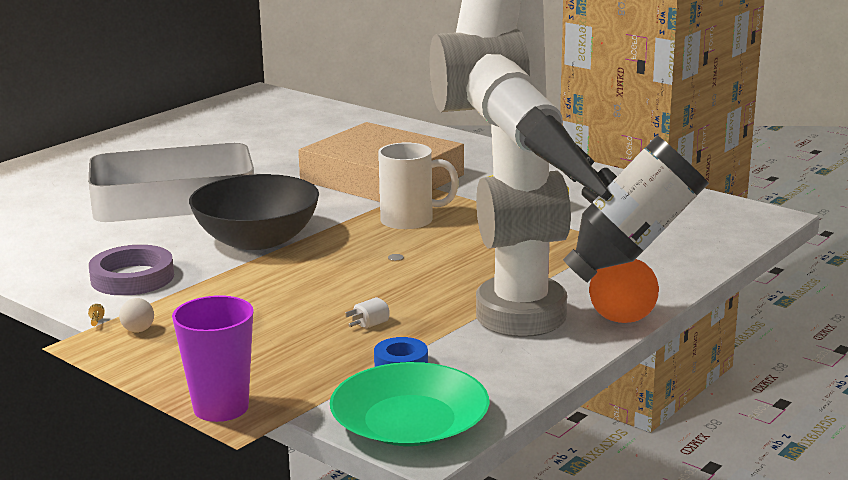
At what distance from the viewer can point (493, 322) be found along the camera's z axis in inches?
59.09

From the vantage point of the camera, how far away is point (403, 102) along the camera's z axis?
5.231 m

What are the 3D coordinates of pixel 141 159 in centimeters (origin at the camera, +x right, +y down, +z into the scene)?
(-42.3, -12.1, 196.2)

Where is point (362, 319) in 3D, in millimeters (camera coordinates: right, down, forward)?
(-71, 92, 1518)

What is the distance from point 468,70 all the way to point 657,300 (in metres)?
0.420

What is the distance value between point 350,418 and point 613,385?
1878 mm

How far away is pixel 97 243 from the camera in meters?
1.771

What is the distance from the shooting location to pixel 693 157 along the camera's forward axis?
291.0 centimetres

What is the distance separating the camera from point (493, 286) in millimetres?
1542

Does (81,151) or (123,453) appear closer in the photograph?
(81,151)

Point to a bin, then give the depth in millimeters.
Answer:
[159, 169], 1974 millimeters

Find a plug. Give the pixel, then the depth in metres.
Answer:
[369,313], 1.511 metres

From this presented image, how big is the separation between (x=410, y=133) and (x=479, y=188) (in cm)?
54.0

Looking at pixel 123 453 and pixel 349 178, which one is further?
pixel 123 453

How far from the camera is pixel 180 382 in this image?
141.2 centimetres

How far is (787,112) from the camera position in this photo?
16.927ft

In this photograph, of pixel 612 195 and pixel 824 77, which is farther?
pixel 824 77

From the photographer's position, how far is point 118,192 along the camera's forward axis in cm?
182.7

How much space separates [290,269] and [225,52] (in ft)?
2.727
